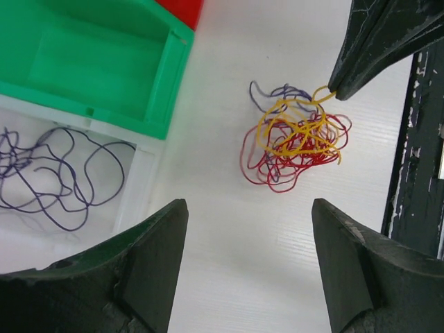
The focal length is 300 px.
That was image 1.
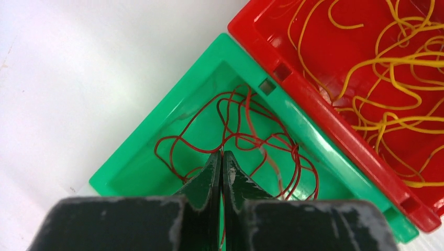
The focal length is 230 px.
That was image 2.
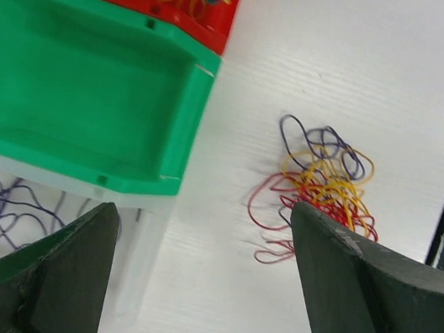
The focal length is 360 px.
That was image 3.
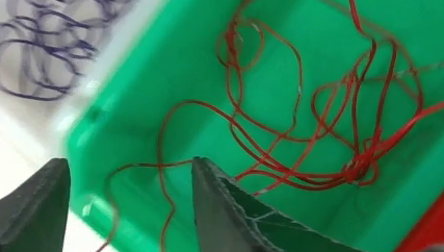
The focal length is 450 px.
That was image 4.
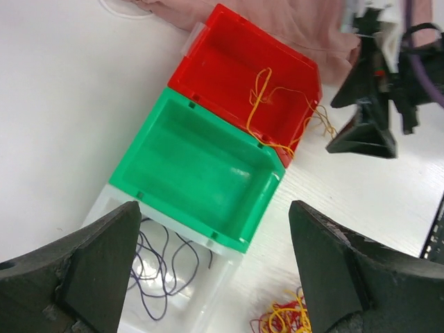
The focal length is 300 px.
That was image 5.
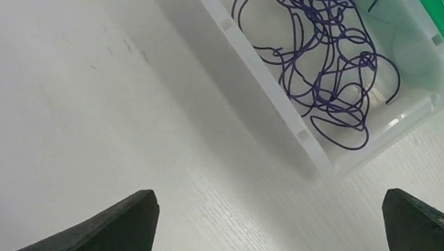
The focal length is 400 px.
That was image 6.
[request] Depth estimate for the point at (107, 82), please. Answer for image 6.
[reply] 34.8 cm, roughly.
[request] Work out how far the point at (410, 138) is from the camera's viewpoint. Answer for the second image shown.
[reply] About 17.2 cm from the camera.
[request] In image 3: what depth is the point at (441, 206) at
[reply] Looks like 36.8 cm.
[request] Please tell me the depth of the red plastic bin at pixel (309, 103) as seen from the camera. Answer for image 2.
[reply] Roughly 10.9 cm.
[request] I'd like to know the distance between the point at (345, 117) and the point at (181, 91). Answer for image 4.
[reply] Around 8.4 cm, point to point.
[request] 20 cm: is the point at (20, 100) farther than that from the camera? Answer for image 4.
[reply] Yes.
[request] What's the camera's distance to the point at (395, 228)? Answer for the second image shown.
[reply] The depth is 11.3 cm.
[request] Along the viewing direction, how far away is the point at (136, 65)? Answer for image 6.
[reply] Somewhere near 34.6 cm.
